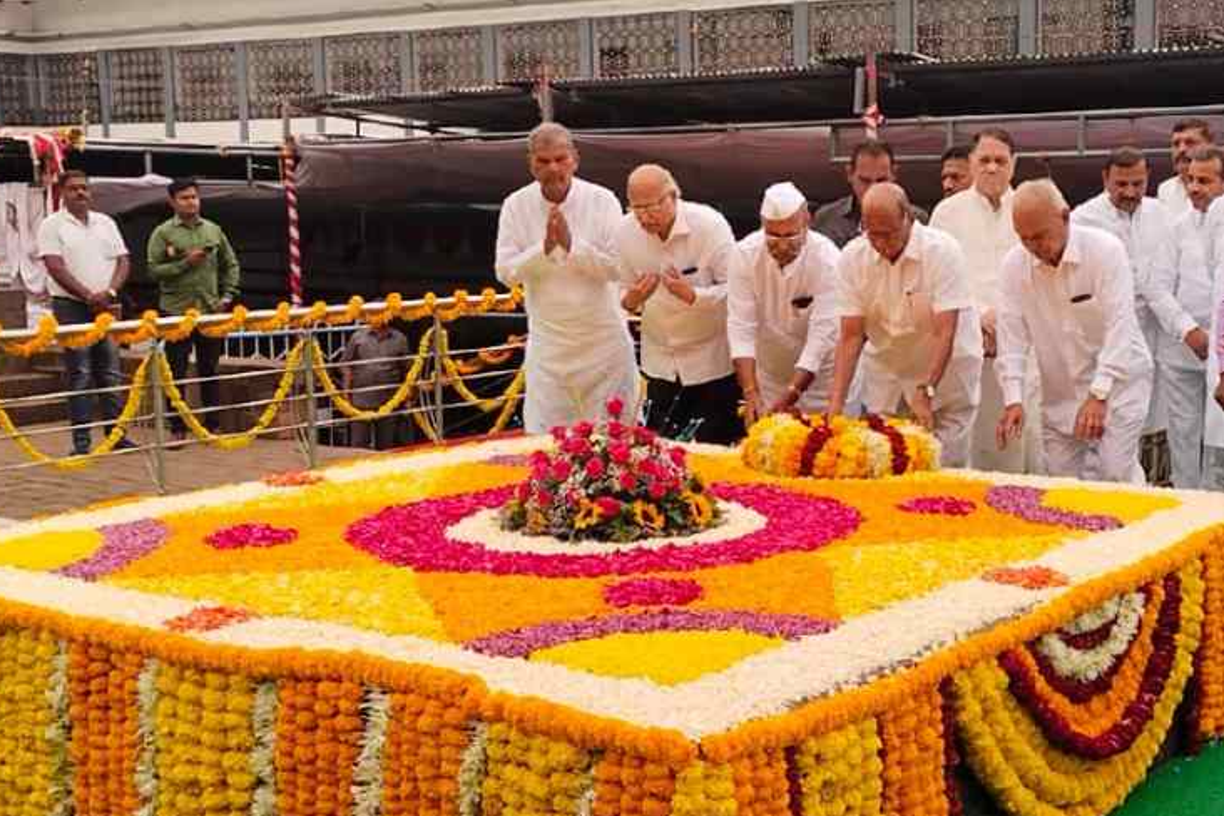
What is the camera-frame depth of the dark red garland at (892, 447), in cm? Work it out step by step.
Edge pixels: (880, 414), (898, 475)
Physical size parallel to the image plane ≈ 21.0 cm
Apparent size = √((898 − 880)² + (475 − 414)²) = 64 px
Focal length ≈ 1700 px
Depth = focal length × physical size / apparent size = 1700 × 21.0 / 64 = 557.8 cm
